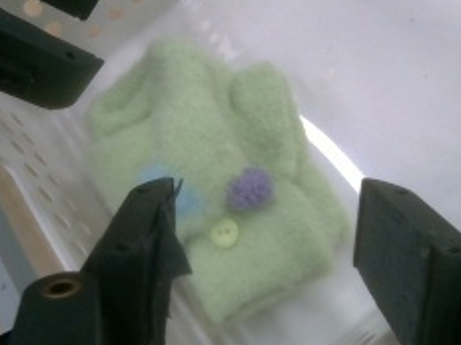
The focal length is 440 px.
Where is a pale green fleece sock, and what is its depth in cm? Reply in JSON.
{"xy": [196, 122], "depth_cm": 15.3}
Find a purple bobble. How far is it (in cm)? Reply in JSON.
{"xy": [250, 190], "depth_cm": 15.3}
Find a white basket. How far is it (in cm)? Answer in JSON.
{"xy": [458, 50], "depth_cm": 20.1}
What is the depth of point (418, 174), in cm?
18.9
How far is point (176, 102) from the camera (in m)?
0.156
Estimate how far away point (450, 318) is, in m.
0.071
